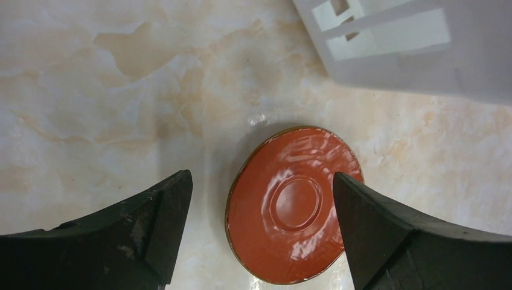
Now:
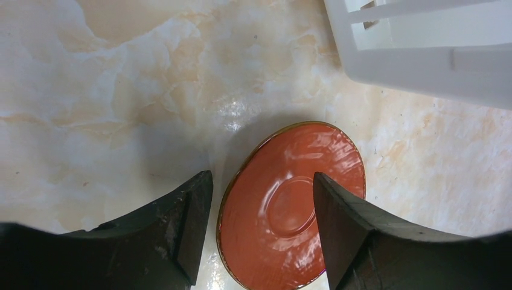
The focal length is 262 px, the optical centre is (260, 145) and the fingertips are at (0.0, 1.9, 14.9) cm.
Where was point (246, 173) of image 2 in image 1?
[246, 175]
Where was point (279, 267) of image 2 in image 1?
[287, 260]
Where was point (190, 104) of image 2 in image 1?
[197, 120]
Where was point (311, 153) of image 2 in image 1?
[305, 154]
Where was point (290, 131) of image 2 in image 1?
[283, 136]
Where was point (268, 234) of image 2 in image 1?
[272, 229]
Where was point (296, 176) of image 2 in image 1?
[294, 175]
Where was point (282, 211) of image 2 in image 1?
[284, 208]
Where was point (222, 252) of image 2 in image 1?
[232, 245]
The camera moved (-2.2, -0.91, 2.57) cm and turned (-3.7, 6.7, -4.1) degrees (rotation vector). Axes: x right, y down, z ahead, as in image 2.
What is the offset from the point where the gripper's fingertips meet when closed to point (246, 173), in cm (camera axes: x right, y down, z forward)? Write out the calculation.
Same point in image 1: (246, 175)
Lens distortion: small
With the camera's turn undone = (246, 175) rotated by (3.7, -6.7, 4.1) degrees = (214, 156)
Parallax in x = 214 − 246 = -32 px
Pixels from centre = 214 − 260 = -46 px
Depth = (focal length × move right − pixels from centre × move ahead) / parallax = (262 × (-2.2) − (-46) × 2.57) / (-32) = (-576.4 − (-118.22)) / (-32) = -458.18 / (-32) = 14.3 cm
Right of the camera = (x − centre x) × depth / focal length = (246 − 260) × 14.3 / 262 = -0.8 cm
Down from the camera = (y − centre y) × depth / focal length = (173 − 145) × 14.3 / 262 = 1.5 cm
From the fingertips = (right, down, depth) − fingertips = (-0.8, 1.5, 14.3) − (0.0, 1.9, 14.9) = (-0.8, -0.4, -0.6) cm
Between the fingers? yes
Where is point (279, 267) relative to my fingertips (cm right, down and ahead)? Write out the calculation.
Same point in image 1: (287, 260)
Lens distortion: small
With the camera's turn undone = (287, 260) rotated by (3.7, -6.7, 4.1) degrees = (249, 241)
Parallax in x = 249 − 279 = -30 px
Pixels from centre = 249 − 260 = -11 px
Depth = (focal length × move right − pixels from centre × move ahead) / parallax = (262 × (-2.2) − (-11) × 2.57) / (-30) = (-576.4 − (-28.27)) / (-30) = -548.13 / (-30) = 18.3 cm
Right of the camera = (x − centre x) × depth / focal length = (279 − 260) × 18.3 / 262 = 1.3 cm
Down from the camera = (y − centre y) × depth / focal length = (267 − 145) × 18.3 / 262 = 8.5 cm
From the fingertips = (right, down, depth) − fingertips = (1.3, 8.5, 18.3) − (0.0, 1.9, 14.9) = (1.3, 6.6, 3.4) cm
Between the fingers? no
